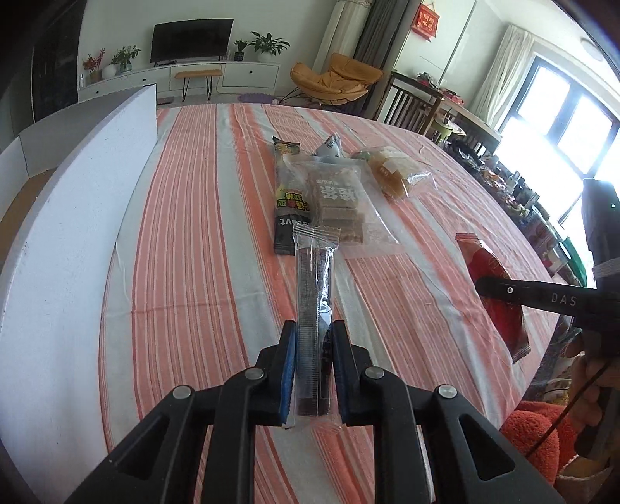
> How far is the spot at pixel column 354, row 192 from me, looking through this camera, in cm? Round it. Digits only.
24
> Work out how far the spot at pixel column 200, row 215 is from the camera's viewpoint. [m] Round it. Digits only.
0.21
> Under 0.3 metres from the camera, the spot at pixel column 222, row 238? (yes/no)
yes
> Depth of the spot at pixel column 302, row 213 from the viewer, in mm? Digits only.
234
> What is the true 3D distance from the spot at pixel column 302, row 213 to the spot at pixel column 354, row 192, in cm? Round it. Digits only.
6
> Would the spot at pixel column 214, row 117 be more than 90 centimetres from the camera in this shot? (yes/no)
no
